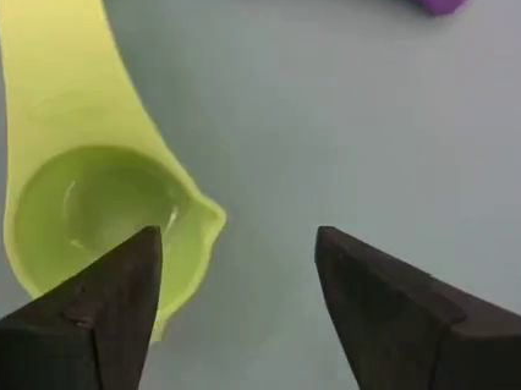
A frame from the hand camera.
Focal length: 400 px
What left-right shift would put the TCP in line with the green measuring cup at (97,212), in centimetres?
left by 5.5 centimetres
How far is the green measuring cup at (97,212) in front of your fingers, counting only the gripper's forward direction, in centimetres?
5.5 centimetres
